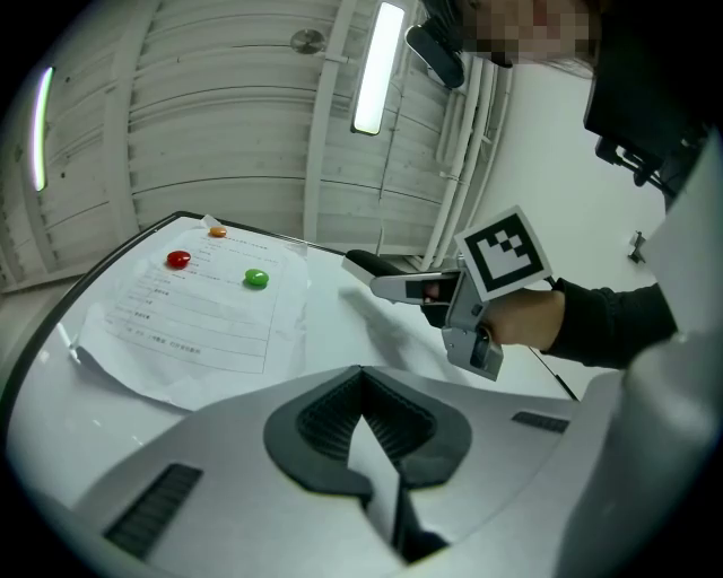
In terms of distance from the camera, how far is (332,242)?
1.65 metres

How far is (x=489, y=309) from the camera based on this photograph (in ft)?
0.47

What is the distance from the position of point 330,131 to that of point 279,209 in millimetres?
776

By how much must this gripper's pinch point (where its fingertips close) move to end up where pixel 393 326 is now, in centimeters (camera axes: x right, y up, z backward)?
(4.1, -0.8, -14.3)

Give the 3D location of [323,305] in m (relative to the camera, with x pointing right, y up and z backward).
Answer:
(-0.050, -0.025, -0.222)

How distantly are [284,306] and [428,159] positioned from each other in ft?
6.59

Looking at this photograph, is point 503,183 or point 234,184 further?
point 503,183

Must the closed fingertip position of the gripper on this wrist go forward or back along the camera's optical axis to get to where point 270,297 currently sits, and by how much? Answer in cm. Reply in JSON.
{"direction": "forward", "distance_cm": 7.7}

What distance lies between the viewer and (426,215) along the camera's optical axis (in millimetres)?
1855

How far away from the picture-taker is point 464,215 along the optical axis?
5.373 ft

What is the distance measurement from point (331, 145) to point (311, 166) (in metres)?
0.33

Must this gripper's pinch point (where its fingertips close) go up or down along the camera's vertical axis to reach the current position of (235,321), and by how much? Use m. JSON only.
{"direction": "up", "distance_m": 0.021}

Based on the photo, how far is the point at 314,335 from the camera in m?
0.17

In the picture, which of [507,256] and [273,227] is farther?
[273,227]

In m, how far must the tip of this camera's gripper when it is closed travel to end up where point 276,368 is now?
0.08

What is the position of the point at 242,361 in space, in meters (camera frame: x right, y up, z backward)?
(-0.094, -0.059, -0.112)

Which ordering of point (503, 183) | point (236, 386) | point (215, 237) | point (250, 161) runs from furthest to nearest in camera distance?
point (503, 183) → point (250, 161) → point (215, 237) → point (236, 386)

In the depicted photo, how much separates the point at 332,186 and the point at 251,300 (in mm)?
1503

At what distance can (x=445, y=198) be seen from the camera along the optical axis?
4.559 ft

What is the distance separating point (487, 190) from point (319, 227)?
180.7 cm

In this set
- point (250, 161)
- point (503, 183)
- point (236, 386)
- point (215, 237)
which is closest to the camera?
point (236, 386)

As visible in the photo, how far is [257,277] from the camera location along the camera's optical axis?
0.19 meters

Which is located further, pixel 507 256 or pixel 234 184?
pixel 234 184

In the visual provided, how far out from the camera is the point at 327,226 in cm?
155.5

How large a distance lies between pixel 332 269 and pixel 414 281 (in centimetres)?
19.1

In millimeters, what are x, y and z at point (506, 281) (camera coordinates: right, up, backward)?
(118, 4, -115)

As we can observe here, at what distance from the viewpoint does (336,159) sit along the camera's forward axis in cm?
123.6
